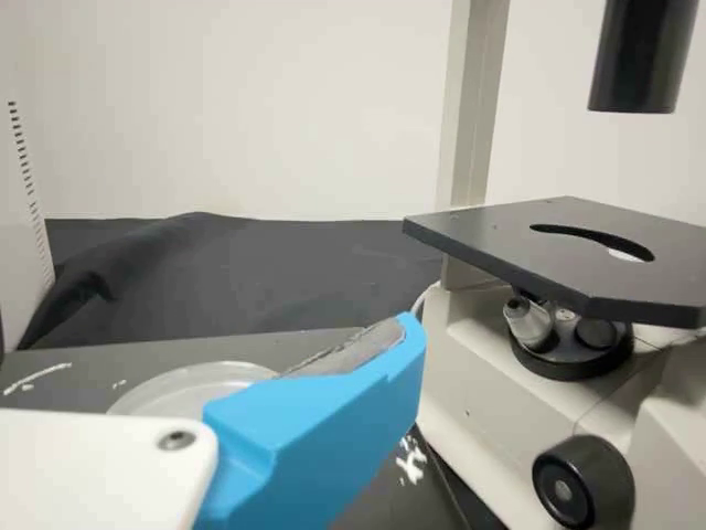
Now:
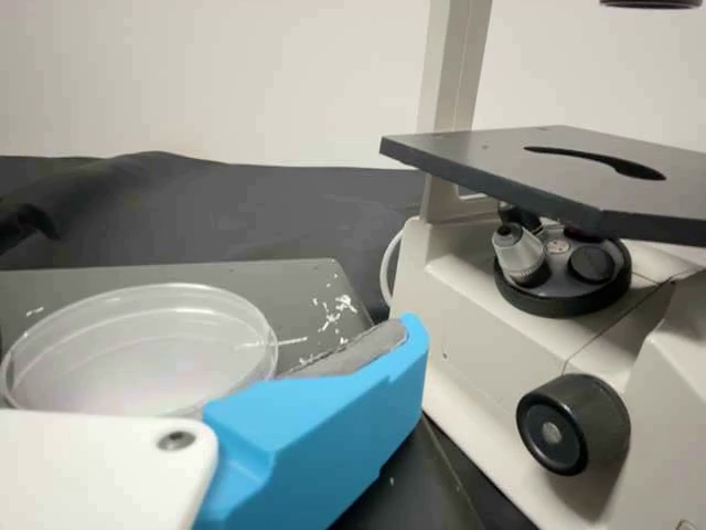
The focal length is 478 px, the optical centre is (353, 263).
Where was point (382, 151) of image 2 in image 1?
[405, 231]
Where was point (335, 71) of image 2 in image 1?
[361, 135]
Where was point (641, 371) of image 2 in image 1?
[640, 434]
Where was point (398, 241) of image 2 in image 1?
[422, 302]
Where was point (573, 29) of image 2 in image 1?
[584, 90]
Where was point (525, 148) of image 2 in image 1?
[531, 227]
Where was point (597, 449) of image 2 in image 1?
[603, 506]
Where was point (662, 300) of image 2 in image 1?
[660, 366]
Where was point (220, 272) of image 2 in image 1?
[265, 343]
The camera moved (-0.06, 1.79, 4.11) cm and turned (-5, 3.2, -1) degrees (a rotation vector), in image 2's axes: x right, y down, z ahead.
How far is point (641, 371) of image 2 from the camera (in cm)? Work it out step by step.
Same point in image 1: (640, 434)
Lens distortion: small
Corrected for the turn = (640, 434) rotated by (5, -3.2, 1) degrees = (595, 388)
Disparity in x = 595 - 641 = -46 px
Pixels from centre = 595 - 353 = 242 px
Depth = (focal length * move right - pixels from centre * move ahead) / disparity = (478 * (-0.06) - 242 * 4.11) / (-46) = (-28.68 - 994.62) / (-46) = -1023.3 / (-46) = 22.2 cm
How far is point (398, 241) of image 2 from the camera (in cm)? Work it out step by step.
Same point in image 1: (422, 302)
Lens distortion: small
Corrected for the turn = (422, 302) rotated by (5, -3.2, 1) degrees = (394, 261)
Disparity in y = 261 - 241 = 20 px
Pixels from centre = 261 - 263 = -2 px
Depth = (focal length * move down - pixels from centre * move ahead) / disparity = (478 * 1.79 - (-2) * 4.11) / 20 = (855.62 - (-8.22)) / 20 = 863.84 / 20 = 43.2 cm
